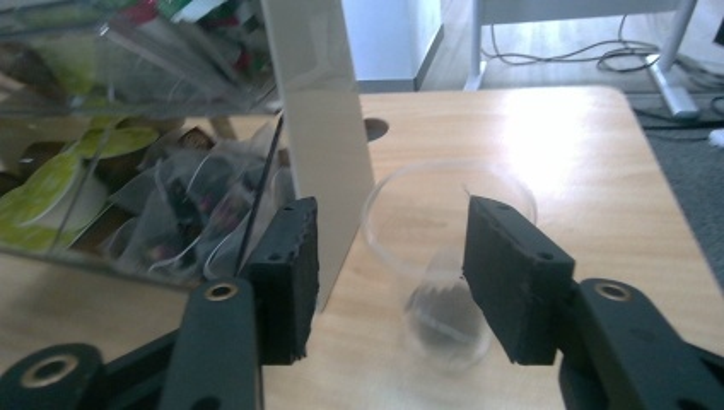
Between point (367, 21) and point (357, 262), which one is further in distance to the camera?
point (367, 21)

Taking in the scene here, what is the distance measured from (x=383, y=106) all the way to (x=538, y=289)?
38.2cm

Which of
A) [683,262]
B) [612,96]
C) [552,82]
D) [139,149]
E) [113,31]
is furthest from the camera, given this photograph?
[552,82]

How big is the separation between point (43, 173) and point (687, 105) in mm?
1784

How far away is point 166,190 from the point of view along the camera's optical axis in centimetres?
23.2

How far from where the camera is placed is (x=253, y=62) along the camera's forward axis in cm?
17.0

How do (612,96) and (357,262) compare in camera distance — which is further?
(612,96)

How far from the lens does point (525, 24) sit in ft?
7.01

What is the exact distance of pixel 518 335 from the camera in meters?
0.07

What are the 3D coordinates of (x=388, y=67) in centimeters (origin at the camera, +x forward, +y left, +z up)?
(184.0, -13.5, 67.9)

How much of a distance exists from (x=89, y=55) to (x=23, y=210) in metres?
0.12

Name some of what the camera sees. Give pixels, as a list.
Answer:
- clear plastic cup [448,257]

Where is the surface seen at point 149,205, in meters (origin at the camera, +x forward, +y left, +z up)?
(0.214, 0.123, -0.001)

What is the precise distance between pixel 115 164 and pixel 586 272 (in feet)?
1.02

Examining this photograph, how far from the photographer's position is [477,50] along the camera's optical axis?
1675mm

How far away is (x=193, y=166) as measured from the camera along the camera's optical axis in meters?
0.23

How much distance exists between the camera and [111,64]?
0.17 m

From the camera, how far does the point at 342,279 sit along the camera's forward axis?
253 millimetres
